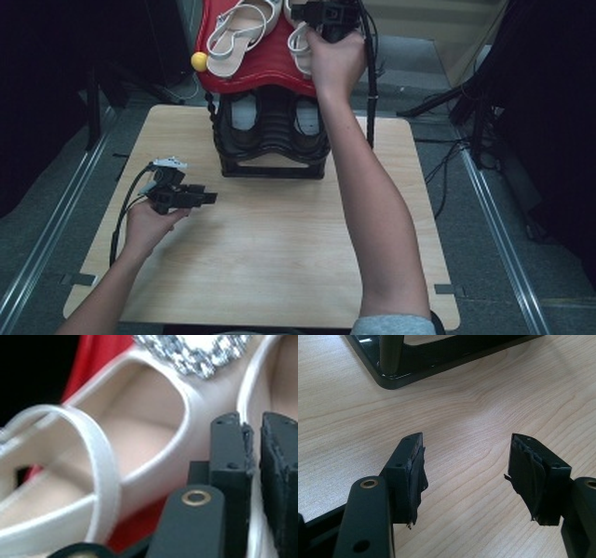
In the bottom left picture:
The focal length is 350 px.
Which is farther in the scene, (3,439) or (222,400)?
(3,439)

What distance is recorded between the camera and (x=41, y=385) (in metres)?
1.217

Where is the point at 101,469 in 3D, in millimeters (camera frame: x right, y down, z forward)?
(-16, 8, 128)

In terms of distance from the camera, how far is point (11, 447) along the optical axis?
17.0 centimetres

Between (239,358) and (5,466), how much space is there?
0.373 ft

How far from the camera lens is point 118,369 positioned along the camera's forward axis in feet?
0.580

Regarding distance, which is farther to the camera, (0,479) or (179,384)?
(0,479)

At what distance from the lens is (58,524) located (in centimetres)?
11.3

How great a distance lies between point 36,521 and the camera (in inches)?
4.40

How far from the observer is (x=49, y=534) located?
4.51 inches

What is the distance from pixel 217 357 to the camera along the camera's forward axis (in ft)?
0.442

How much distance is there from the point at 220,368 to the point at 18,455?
0.101 m

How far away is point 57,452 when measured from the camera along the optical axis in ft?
0.608

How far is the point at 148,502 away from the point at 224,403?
4.9 cm

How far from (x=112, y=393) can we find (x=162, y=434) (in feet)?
0.118

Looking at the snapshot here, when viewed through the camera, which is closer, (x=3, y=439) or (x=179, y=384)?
(x=179, y=384)

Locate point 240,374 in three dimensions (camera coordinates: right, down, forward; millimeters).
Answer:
(36, -28, 133)

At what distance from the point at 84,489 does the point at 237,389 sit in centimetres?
8.6

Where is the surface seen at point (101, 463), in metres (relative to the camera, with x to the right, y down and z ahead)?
(-0.016, 0.006, 0.128)

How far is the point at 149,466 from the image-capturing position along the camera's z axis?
0.138 metres

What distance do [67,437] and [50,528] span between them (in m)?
0.072
